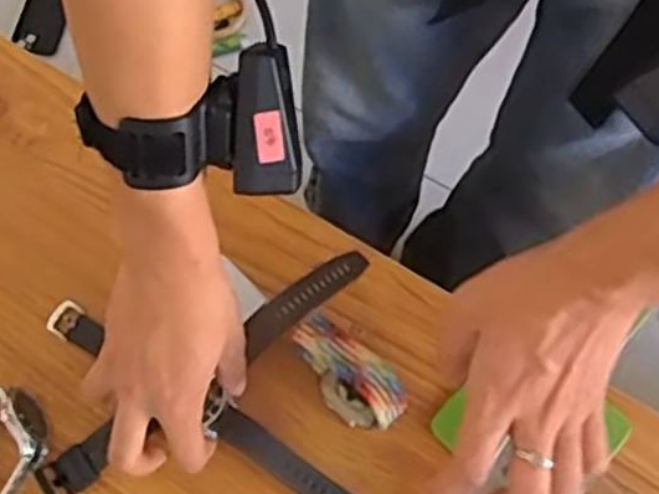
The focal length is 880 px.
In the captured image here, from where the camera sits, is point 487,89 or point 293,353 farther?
point 487,89

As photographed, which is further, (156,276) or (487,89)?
(487,89)

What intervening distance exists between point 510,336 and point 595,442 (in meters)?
0.07

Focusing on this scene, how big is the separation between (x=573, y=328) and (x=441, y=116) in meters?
0.45

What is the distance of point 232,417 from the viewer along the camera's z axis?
537mm

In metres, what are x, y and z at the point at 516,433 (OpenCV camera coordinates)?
(0.090, 0.091, 0.453)

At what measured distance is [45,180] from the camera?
60.9 cm

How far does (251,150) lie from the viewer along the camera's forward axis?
0.41 metres

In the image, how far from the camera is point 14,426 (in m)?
0.52

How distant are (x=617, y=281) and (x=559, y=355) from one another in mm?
46

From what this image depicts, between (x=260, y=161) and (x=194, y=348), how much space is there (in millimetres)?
113

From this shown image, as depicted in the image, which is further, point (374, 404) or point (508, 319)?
point (374, 404)

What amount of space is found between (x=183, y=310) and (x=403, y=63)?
13.27 inches

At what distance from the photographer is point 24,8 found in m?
1.36

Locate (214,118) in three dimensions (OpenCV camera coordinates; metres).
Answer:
(-0.054, -0.060, 0.407)

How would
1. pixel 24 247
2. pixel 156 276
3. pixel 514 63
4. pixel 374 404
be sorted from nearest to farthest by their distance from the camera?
pixel 156 276 < pixel 374 404 < pixel 24 247 < pixel 514 63

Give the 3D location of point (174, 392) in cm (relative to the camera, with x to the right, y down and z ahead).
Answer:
(-8.3, 7.8, 46.9)

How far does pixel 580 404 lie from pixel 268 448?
0.598 feet

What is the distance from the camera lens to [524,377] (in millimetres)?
452

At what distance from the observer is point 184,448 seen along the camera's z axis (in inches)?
19.19

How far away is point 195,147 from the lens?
1.316 ft

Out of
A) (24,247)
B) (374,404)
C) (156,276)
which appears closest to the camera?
(156,276)

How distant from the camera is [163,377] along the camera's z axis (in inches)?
18.34
